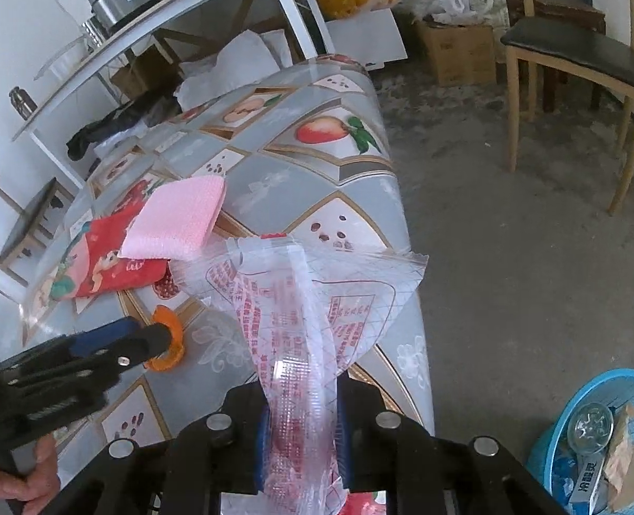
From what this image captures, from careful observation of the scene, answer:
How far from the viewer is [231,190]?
12.03 inches

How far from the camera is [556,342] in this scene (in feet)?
1.684

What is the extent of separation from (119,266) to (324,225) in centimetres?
22.4

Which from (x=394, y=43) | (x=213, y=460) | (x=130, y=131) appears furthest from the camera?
(x=394, y=43)

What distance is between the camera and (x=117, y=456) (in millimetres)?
55

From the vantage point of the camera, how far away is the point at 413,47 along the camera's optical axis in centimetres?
136.3

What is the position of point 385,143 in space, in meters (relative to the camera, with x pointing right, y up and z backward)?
(0.080, 0.133, -0.355)

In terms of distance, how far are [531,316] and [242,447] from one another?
2.264 ft

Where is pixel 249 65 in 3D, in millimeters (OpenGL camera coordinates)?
(-274, 825, -1184)

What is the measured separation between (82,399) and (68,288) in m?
0.283

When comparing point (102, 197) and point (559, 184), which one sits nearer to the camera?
point (102, 197)

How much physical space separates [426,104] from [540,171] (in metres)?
0.552

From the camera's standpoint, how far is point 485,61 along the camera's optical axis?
40.85 inches

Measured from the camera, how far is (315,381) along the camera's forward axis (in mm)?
85

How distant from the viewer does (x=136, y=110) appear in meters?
1.008

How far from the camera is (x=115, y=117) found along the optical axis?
3.511 ft

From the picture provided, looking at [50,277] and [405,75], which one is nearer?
[50,277]

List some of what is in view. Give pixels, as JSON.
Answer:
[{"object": "white shelf", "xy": [155, 15]}, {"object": "blue trash basket", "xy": [631, 461]}, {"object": "wooden chair", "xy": [577, 54]}, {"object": "wrapper", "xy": [169, 349]}]
